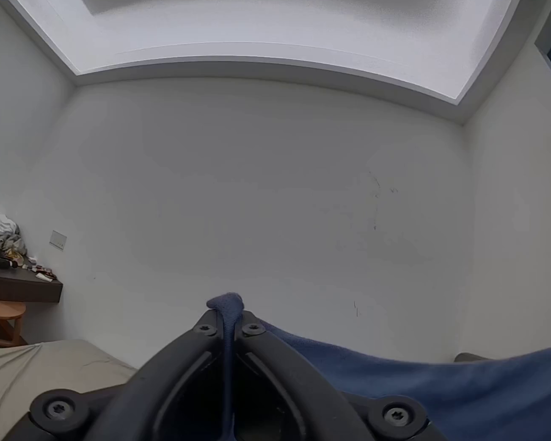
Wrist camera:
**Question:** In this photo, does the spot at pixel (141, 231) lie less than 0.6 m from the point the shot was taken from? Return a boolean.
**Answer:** False

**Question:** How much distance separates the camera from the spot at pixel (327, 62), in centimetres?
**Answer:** 127.0 cm.

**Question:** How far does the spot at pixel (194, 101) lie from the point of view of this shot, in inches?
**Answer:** 54.0 in.

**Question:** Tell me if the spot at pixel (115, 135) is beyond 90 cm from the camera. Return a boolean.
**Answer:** True

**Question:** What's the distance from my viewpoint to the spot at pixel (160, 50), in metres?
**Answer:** 1.382 m.

